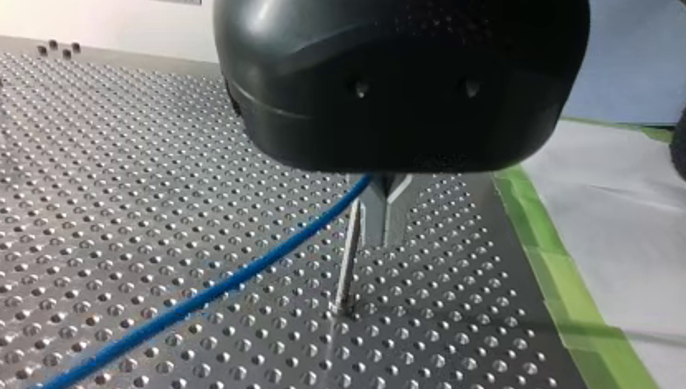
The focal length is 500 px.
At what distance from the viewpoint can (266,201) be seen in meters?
0.44

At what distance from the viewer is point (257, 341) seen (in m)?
0.30

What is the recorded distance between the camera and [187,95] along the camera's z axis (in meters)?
0.60

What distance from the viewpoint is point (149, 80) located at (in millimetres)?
629

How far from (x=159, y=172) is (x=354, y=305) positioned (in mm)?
223

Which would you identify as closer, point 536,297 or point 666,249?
point 536,297

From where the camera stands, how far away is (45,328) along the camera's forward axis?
29.0cm

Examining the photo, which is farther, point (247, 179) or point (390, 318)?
point (247, 179)

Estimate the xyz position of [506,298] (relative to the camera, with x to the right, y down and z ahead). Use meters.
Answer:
(0.121, 0.077, 0.369)

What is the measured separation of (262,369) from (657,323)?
0.29 meters

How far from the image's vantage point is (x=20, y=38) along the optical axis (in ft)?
2.26

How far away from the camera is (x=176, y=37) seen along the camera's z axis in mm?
1131

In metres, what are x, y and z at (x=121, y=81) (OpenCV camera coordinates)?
(-0.265, -0.134, 0.610)

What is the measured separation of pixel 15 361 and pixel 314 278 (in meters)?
0.18

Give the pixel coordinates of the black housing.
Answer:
[404,80]

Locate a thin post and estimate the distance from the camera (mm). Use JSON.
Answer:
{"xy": [349, 268], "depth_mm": 319}

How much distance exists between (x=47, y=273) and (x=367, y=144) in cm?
31.6

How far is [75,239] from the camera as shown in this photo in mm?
360
